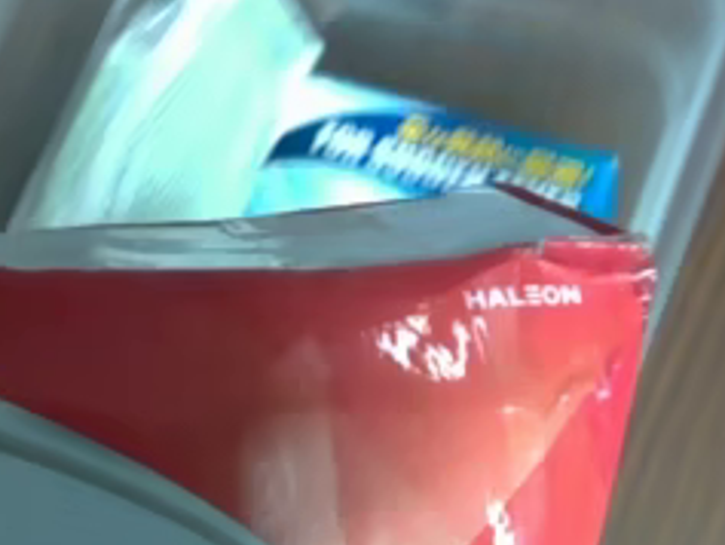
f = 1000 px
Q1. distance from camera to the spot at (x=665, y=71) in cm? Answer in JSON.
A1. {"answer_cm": 20.0}

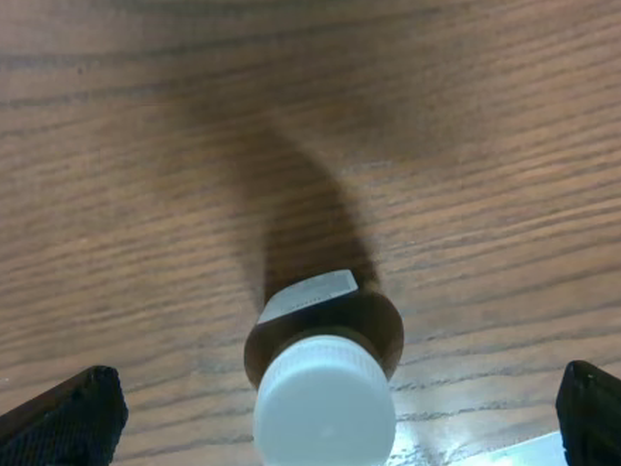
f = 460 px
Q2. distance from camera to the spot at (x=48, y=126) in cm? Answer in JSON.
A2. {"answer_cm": 20.6}

